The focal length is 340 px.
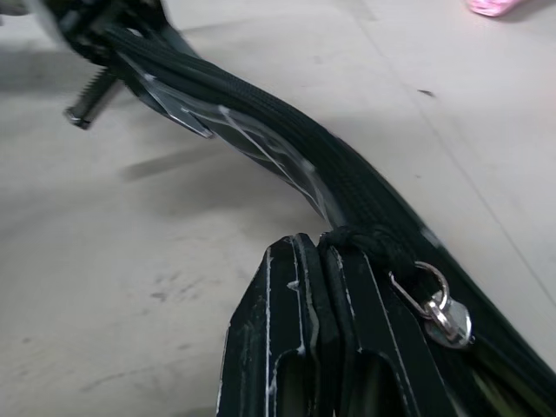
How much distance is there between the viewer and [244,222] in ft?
0.673

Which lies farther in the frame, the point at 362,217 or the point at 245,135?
the point at 245,135

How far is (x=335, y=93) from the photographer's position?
27.1cm

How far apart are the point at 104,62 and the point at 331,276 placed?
0.556 feet

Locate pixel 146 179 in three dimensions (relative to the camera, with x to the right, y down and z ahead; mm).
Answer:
(-82, -20, 220)

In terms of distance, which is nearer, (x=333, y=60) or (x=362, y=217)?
(x=362, y=217)

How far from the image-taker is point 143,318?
0.175 metres

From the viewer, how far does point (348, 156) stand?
4.02 inches

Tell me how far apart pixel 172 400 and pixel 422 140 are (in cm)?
22.7

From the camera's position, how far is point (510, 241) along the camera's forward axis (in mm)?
205

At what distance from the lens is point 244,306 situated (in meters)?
0.068

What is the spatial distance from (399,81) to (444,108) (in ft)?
0.142

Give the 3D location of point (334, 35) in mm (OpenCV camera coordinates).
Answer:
(58, -164, 317)

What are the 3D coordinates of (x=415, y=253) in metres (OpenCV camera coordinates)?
(0.034, 0.010, 0.082)

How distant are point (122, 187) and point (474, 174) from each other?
0.768 ft

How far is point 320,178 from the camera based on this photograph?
103mm

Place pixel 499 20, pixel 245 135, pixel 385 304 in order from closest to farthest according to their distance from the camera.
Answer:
1. pixel 385 304
2. pixel 245 135
3. pixel 499 20

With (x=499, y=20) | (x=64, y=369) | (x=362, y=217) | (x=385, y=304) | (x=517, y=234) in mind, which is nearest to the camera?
(x=385, y=304)

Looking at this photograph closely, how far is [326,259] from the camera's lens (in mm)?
76

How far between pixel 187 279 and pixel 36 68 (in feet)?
0.789

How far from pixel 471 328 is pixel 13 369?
7.48 inches

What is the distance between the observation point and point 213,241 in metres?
0.199

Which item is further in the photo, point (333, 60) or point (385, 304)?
point (333, 60)
